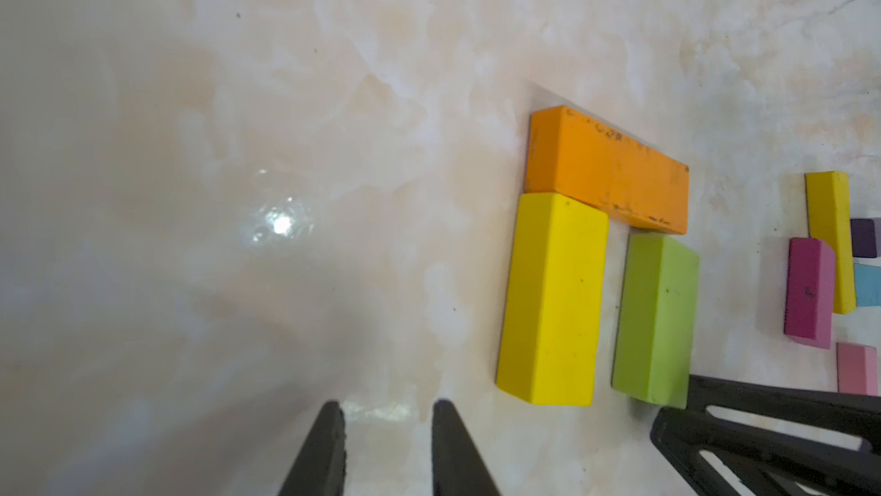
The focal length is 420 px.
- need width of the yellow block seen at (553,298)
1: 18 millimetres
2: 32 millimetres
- 2
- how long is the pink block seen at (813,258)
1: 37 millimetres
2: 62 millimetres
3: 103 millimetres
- 2
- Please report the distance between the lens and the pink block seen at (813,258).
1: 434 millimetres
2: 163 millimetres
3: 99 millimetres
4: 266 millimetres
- 4
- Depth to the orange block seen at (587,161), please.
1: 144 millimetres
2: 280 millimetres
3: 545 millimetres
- 1
